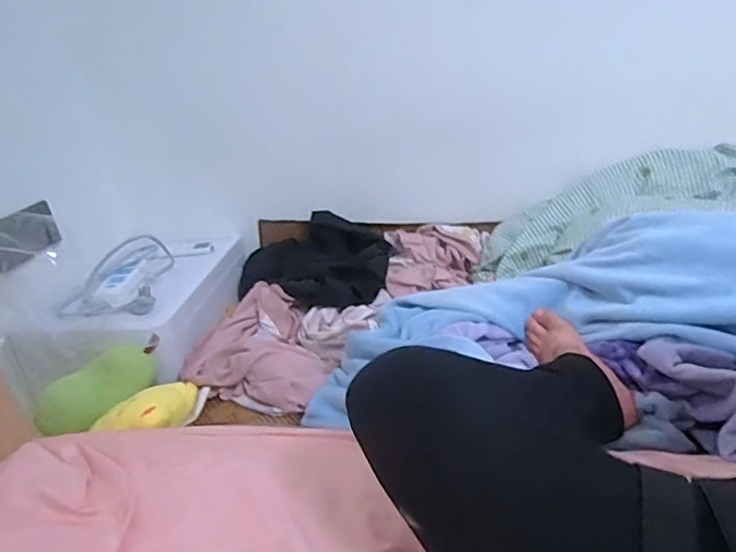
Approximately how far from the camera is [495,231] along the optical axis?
3.771ft

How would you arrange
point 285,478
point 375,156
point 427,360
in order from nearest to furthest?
1. point 427,360
2. point 285,478
3. point 375,156

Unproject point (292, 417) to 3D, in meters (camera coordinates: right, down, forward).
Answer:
(-0.109, 0.204, 0.791)

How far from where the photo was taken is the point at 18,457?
1.955 ft

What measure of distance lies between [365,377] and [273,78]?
97.3cm

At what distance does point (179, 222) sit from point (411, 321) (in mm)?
568

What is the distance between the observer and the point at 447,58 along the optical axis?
1334 millimetres

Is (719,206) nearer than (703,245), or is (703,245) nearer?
(703,245)

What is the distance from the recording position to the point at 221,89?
1.203 m

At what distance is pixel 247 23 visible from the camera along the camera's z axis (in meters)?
1.221

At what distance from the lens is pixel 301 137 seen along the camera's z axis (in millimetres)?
1294

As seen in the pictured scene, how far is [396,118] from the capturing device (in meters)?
1.349

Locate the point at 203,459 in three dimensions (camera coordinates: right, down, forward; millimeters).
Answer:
(-175, 196, 583)

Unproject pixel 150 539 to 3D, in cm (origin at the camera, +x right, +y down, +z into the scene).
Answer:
(-19.3, 23.4, 48.5)

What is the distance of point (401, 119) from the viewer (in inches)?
53.25

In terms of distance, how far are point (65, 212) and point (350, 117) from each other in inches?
26.15

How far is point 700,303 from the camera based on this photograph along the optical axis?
28.94 inches

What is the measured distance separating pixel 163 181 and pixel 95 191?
140mm

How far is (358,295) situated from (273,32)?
0.669 m

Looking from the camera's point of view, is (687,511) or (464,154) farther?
(464,154)

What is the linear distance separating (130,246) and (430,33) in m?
0.839

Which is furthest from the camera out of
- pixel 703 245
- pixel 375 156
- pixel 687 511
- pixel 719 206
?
pixel 375 156

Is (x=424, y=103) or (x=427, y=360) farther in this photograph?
(x=424, y=103)
